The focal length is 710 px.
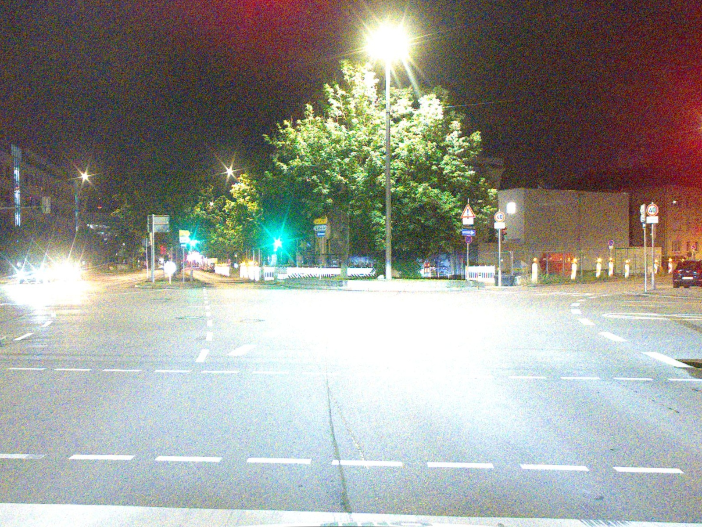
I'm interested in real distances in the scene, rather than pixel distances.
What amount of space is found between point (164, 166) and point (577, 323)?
155ft

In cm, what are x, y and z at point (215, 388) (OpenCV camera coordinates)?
(-162, 142, 847)

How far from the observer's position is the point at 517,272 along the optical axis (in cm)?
5105

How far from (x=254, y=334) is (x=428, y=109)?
98.3 feet

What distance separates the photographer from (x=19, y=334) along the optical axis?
14.9 m

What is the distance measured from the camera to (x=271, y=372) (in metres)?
9.75

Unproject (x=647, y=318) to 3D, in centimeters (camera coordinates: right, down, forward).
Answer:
(730, 128, 1760)

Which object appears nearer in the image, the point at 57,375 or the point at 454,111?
the point at 57,375

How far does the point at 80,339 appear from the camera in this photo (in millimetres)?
13870

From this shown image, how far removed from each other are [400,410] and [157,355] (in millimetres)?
5492

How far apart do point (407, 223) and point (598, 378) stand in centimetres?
3435

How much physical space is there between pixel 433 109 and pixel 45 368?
114 feet

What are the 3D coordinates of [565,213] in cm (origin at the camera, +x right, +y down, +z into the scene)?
(2317, -519, 7677)

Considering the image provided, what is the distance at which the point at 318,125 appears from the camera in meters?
41.8

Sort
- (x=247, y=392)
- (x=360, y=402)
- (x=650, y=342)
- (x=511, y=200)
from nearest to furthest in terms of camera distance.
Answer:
(x=360, y=402) → (x=247, y=392) → (x=650, y=342) → (x=511, y=200)

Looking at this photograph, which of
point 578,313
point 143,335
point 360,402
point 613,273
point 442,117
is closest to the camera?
point 360,402

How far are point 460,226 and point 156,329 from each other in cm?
2995

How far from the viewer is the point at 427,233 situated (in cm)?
4646

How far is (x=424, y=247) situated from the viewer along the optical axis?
48.2 metres

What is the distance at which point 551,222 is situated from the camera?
75588 millimetres

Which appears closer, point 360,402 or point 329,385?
point 360,402

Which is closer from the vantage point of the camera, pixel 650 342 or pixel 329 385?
pixel 329 385

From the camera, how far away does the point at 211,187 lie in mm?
61001
